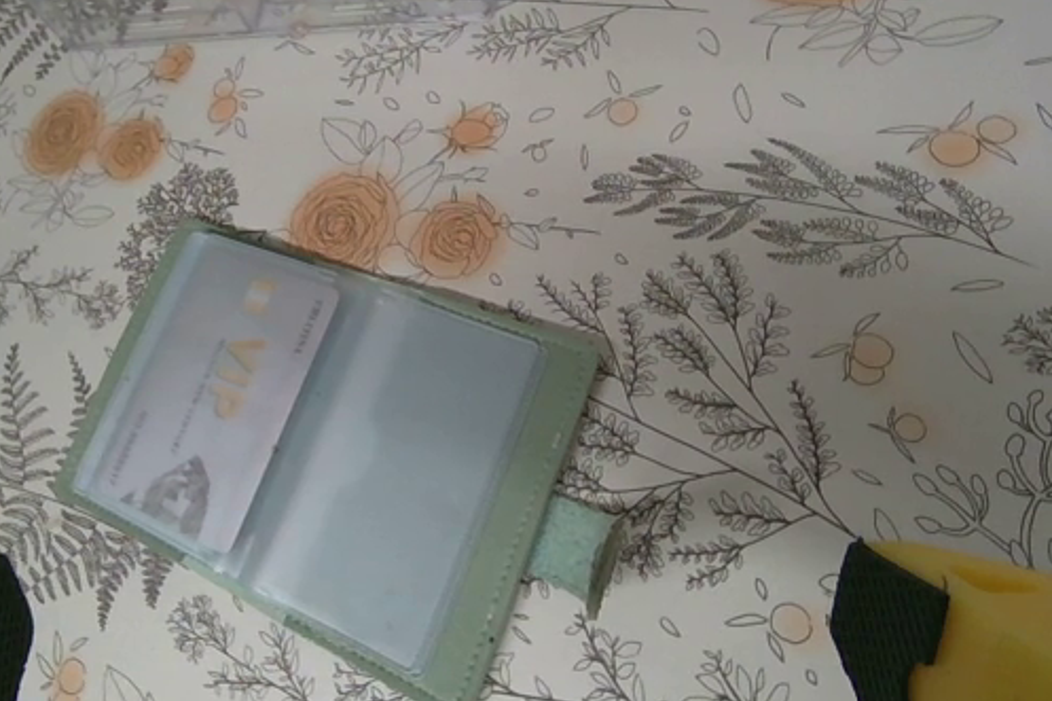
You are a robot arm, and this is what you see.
Measured from the camera, the open card holder is 23.8 centimetres away.
The width of the open card holder is 10.2 centimetres.
